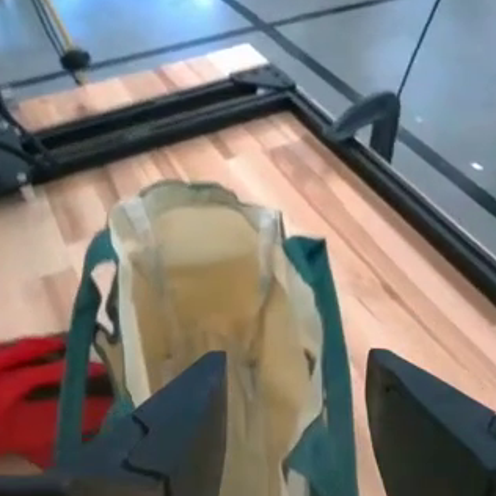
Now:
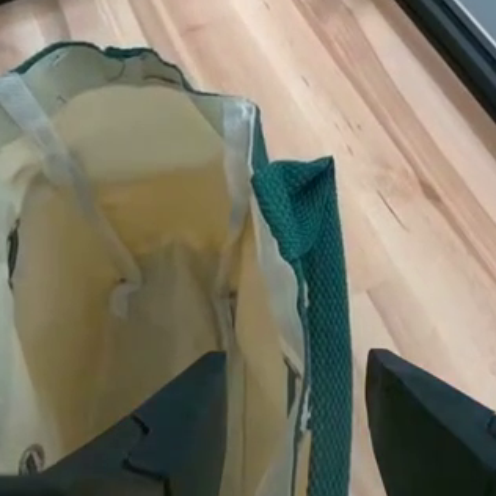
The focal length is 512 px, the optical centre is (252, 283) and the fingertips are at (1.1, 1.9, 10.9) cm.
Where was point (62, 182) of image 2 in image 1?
[147, 268]
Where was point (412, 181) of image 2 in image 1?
[377, 286]
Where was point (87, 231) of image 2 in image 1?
[155, 310]
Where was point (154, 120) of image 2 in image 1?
[210, 228]
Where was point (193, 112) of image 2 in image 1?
[239, 218]
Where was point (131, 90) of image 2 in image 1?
[199, 208]
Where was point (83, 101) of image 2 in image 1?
[172, 215]
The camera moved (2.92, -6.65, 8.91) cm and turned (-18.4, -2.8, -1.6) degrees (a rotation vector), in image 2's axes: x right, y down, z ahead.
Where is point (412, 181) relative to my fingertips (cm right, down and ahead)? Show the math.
In image 1: (377, 286)
Lens distortion: small
Without the rotation = (377, 286) rotated by (18.4, 2.8, 1.6) degrees = (413, 119)
Shift in y = 119 − 181 = -62 px
Pixels from centre = 119 − 283 = -164 px
Depth = (focal length × move down − pixels from centre × move ahead) ÷ shift = (512 × (-6.65) − (-164) × 8.91) ÷ (-62) = (-3404.8 − (-1461.24)) ÷ (-62) = -1943.56 ÷ (-62) = 31.3 cm
Right of the camera = (x − centre x) × depth ÷ focal length = (412 − 252) × 31.3 ÷ 512 = 9.8 cm
Down from the camera = (y − centre y) × depth ÷ focal length = (181 − 283) × 31.3 ÷ 512 = -6.2 cm
Offset = (right, down, depth) − fingertips = (9.8, -6.2, 31.3) − (1.1, 1.9, 10.9) = (8.7, -8.1, 20.4) cm
Between the fingers? no
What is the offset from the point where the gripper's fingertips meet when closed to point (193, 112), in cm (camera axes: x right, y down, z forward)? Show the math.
In image 1: (239, 218)
Lens distortion: small
Without the rotation = (239, 218) rotated by (18.4, 2.8, 1.6) degrees = (269, 37)
Shift in x = 269 − 193 = 76 px
Pixels from centre = 269 − 252 = 17 px
Depth = (focal length × move right − pixels from centre × move ahead) ÷ shift = (512 × 2.92 − 17 × 8.91) ÷ 76 = (1495.04 − 151.47) ÷ 76 = 1343.57 ÷ 76 = 17.7 cm
Right of the camera = (x − centre x) × depth ÷ focal length = (193 − 252) × 17.7 ÷ 512 = -2.0 cm
Down from the camera = (y − centre y) × depth ÷ focal length = (112 − 283) × 17.7 ÷ 512 = -5.9 cm
Offset = (right, down, depth) − fingertips = (-2.0, -5.9, 17.7) − (1.1, 1.9, 10.9) = (-3.1, -7.8, 6.8) cm
Between the fingers? no
